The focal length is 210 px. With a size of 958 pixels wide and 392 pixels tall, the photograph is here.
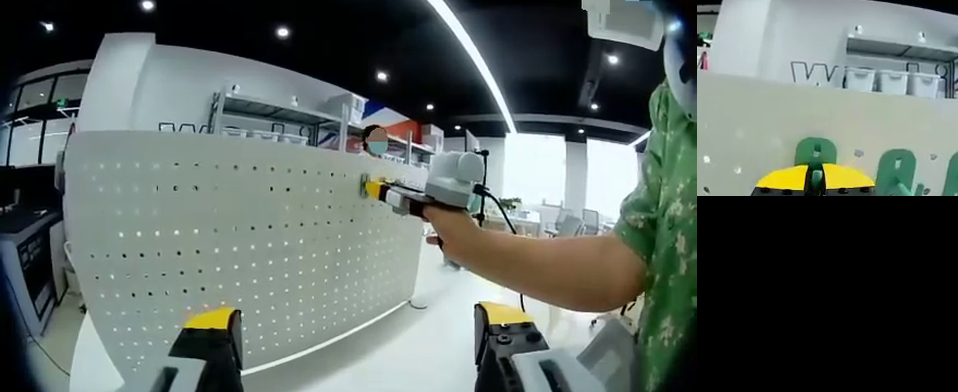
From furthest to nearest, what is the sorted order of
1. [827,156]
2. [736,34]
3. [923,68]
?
[923,68] > [736,34] > [827,156]

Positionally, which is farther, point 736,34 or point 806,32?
point 806,32

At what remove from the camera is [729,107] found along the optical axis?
0.443ft

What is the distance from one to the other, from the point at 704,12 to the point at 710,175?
155.92 inches

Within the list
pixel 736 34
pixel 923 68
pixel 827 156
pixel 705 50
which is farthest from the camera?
pixel 705 50

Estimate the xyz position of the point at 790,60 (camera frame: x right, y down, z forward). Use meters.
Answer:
(-0.452, -0.462, 2.605)

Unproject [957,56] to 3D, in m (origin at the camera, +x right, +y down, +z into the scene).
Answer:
(1.562, -0.436, 2.198)

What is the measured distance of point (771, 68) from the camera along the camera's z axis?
2605 mm

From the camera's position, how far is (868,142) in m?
0.130

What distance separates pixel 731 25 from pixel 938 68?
273.9cm

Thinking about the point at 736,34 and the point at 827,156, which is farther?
the point at 736,34

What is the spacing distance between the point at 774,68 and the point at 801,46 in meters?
0.434

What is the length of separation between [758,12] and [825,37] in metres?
0.899

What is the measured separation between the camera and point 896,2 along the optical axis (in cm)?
266.2

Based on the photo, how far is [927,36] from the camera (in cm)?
261.2

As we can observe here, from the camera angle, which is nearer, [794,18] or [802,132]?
[802,132]

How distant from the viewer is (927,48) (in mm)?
2072

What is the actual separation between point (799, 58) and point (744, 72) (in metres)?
0.697

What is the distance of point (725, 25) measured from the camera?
93.97 inches

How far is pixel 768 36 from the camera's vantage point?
2536 mm

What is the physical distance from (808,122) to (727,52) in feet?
8.490

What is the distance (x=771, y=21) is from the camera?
2.554 meters

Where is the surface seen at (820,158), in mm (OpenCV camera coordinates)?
(-4, 37, 129)
